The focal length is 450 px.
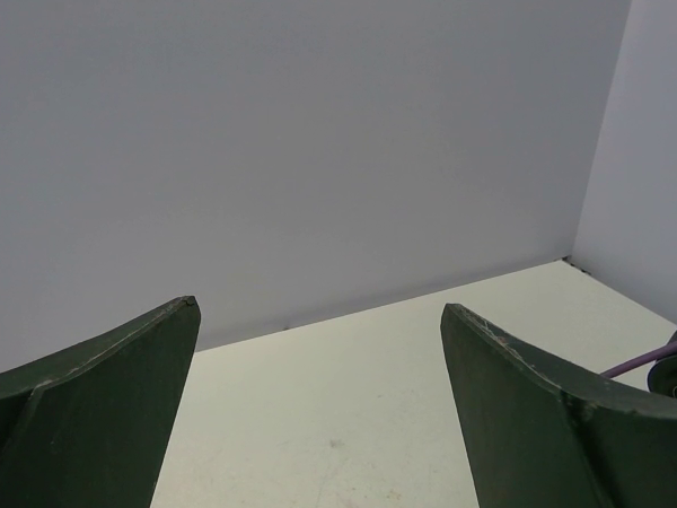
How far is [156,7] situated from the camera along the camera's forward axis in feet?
1.73

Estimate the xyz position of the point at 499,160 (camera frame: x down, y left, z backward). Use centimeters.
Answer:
(-16.8, -29.0, -80.4)

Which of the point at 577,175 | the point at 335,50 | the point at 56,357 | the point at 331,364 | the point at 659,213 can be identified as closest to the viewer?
the point at 56,357

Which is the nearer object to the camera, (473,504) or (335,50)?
(473,504)

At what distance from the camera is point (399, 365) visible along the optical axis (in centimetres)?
68.7

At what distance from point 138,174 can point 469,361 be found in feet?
1.95

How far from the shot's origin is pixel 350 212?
2.445 feet

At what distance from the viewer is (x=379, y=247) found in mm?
796

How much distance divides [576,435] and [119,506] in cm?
9.6

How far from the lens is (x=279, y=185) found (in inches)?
26.84

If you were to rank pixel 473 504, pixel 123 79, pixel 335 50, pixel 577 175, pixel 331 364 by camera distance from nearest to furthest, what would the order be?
pixel 473 504 → pixel 123 79 → pixel 335 50 → pixel 331 364 → pixel 577 175

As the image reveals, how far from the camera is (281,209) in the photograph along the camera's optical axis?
2.297ft

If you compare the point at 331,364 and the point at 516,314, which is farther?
the point at 516,314

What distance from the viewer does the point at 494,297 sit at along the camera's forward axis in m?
0.84

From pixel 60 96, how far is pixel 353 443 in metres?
0.56

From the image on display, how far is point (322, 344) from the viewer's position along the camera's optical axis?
73.8cm

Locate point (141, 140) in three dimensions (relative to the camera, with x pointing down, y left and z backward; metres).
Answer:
(-0.151, 0.263, -0.588)

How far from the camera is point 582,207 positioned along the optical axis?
0.93m

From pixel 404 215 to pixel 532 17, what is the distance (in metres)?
0.37

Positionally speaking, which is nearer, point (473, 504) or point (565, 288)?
point (473, 504)

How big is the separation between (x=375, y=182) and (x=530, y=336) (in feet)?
1.19

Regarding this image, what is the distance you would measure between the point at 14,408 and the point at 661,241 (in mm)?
960

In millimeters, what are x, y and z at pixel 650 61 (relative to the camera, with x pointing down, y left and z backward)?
(-325, -527, -752)
